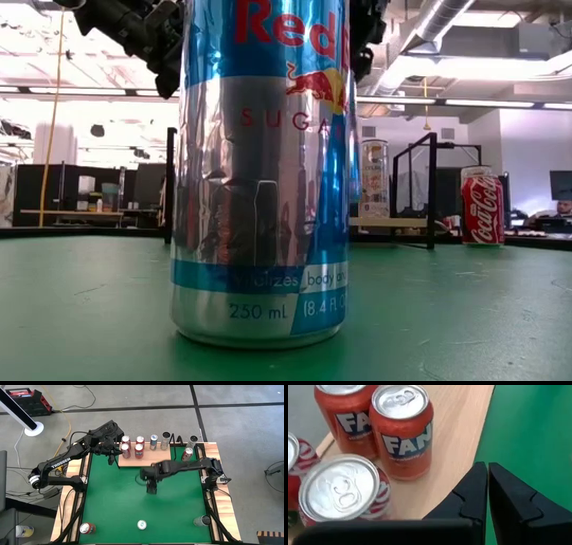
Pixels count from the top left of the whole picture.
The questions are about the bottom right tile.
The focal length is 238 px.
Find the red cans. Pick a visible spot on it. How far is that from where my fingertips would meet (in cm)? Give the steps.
Where the fingertips would meet: at (487, 472), depth ≈ 11.0 cm
Red cans: at (402, 428), depth ≈ 22.4 cm
Ahead = object depth - fingertip depth = 22.4 - 11.0 = 11.4 cm
Right of the fingertips ≈ -7.0 cm
Down from the fingertips ≈ -2.2 cm
Total distance = √(ahead² + right² + down²) = √(11.4² + (-7.0)² + (-2.2)²) = 13.6 cm
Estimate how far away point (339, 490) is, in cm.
16.9
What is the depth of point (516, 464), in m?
0.412
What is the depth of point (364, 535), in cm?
3.5
